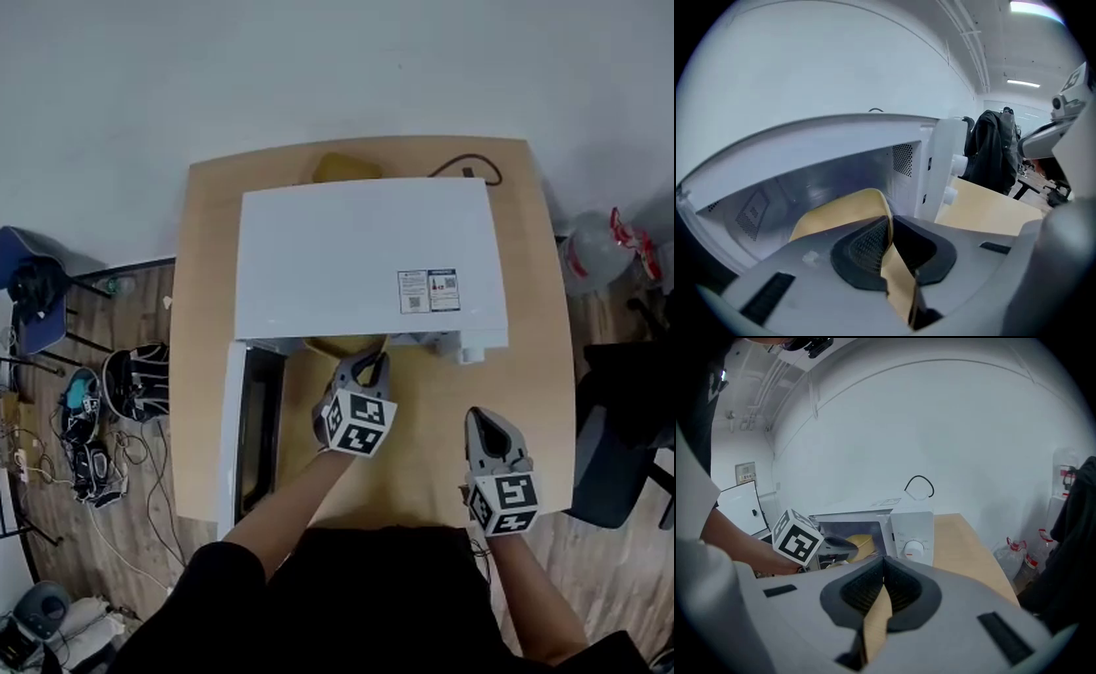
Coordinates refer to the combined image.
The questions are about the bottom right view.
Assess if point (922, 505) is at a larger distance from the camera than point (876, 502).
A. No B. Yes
A
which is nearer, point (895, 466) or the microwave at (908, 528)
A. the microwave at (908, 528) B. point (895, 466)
A
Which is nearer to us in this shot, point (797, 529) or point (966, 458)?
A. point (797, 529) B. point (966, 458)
A
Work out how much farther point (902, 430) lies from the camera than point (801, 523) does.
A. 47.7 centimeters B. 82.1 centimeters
A
